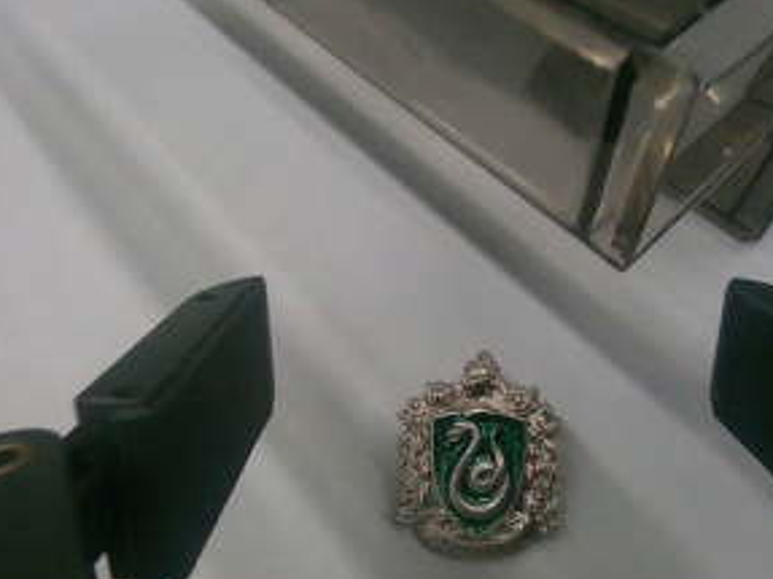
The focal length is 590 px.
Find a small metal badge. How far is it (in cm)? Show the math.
Location: (478, 507)
Opposite edges: (475, 556), (481, 354)
Span in pixels = sqrt((481 - 475)^2 + (556 - 354)^2) = 202 px
Actual span: about 3.9 cm
Distance = focal length * actual span / span in pixels = 590 * 3.9 / 202 = 11.4 cm
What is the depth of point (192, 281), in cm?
15.3
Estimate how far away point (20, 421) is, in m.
0.13
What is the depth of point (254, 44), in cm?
21.0
